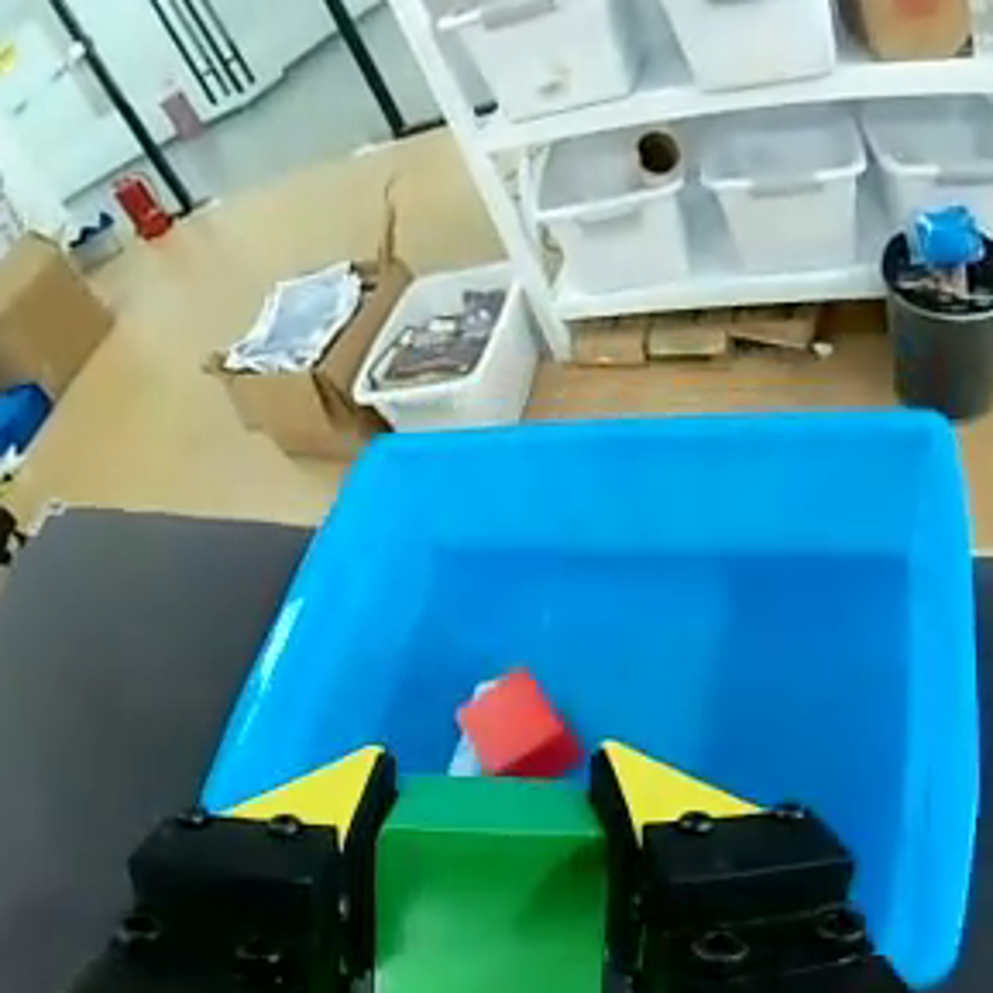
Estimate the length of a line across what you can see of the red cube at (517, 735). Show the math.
Real span: about 3.0 cm
Edge pixels: (482, 761), (555, 709)
Span in pixels = sqrt((555 - 482)^2 + (761 - 709)^2) = 90 px
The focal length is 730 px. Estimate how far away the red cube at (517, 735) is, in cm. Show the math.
Distance from the camera = focal length * real span / span in pixels = 730 * 3.0 / 90 = 24.3 cm
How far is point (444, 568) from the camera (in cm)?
32.5
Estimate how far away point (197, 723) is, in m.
0.324
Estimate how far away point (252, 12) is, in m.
2.778
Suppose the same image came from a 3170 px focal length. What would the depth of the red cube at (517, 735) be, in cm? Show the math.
Distance from the camera = focal length * real span / span in pixels = 3170 * 3.0 / 90 = 105.7 cm
